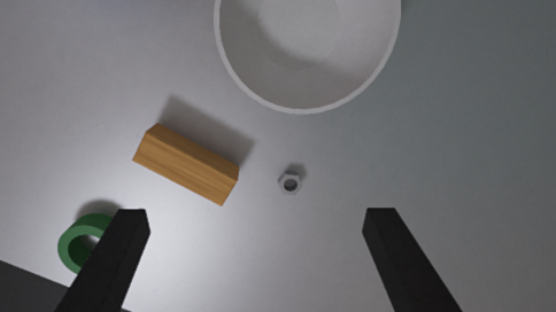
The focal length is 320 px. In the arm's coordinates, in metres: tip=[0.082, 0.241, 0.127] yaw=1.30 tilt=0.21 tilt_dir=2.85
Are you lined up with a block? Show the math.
Block: pixel (186, 164)
Spot straight below the gripper: (254, 134)
Gap right in the picture ≈ -0.045 m
Gap up in the picture ≈ -0.014 m
Picture right, in the arm's axes = (cos(yaw), sin(yaw)) = (cos(1.30), sin(1.30)) = (0.267, 0.964)
Picture up, in the arm's axes = (-sin(yaw), cos(yaw)) = (-0.964, 0.267)
Move = gap right × picture right + gap up × picture up = -0.045 × (0.267, 0.964) + (-0.014) × (-0.964, 0.267) = (0.001, -0.047) m
Target = tip + move = (0.082, 0.241) + (0.001, -0.047) = (0.083, 0.194) m
Distance to move = √(0.001² + (-0.047)²) = 0.047 m
Lined up (within 0.02 m)? 0.047 ≥ 0.02, so no
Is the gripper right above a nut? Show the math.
Nut: pixel (292, 188)
Spot straight below the gripper: (254, 134)
Gap right in the picture ≈ 0.028 m
Gap up in the picture ≈ -0.042 m
Picture right, in the arm's axes = (cos(yaw), sin(yaw)) = (cos(1.30), sin(1.30)) = (0.267, 0.964)
Picture up, in the arm's axes = (-sin(yaw), cos(yaw)) = (-0.964, 0.267)
Move = gap right × picture right + gap up × picture up = 0.028 × (0.267, 0.964) + (-0.042) × (-0.964, 0.267) = (0.048, 0.016) m
Target = tip + move = (0.082, 0.241) + (0.048, 0.016) = (0.130, 0.257) m
Distance to move = √(0.048² + 0.016²) = 0.051 m
Lined up (within 0.02 m)? 0.051 ≥ 0.02, so no
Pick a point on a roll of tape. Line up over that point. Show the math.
Roll of tape: pixel (75, 247)
Spot straight below the gripper: (254, 134)
Gap right in the picture ≈ -0.144 m
Gap up in the picture ≈ -0.090 m
Picture right, in the arm's axes = (cos(yaw), sin(yaw)) = (cos(1.30), sin(1.30)) = (0.267, 0.964)
Picture up, in the arm's axes = (-sin(yaw), cos(yaw)) = (-0.964, 0.267)
Move = gap right × picture right + gap up × picture up = -0.144 × (0.267, 0.964) + (-0.090) × (-0.964, 0.267) = (0.048, -0.163) m
Target = tip + move = (0.082, 0.241) + (0.048, -0.163) = (0.130, 0.078) m
Distance to move = √(0.048² + (-0.163)²) = 0.170 m
Lined up before moving (within 0.02 m)? 0.170 ≥ 0.02, so no
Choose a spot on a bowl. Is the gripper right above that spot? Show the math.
Bowl: pixel (307, 12)
Spot straight below the gripper: (254, 134)
Gap right in the picture ≈ 0.035 m
Gap up in the picture ≈ 0.081 m
Picture right, in the arm's axes = (cos(yaw), sin(yaw)) = (cos(1.30), sin(1.30)) = (0.267, 0.964)
Picture up, in the arm's axes = (-sin(yaw), cos(yaw)) = (-0.964, 0.267)
Move = gap right × picture right + gap up × picture up = 0.035 × (0.267, 0.964) + 0.081 × (-0.964, 0.267) = (-0.069, 0.055) m
Target = tip + move = (0.082, 0.241) + (-0.069, 0.055) = (0.013, 0.296) m
Distance to move = √((-0.069)² + 0.055²) = 0.088 m
Lined up (within 0.02 m)? 0.088 ≥ 0.02, so no
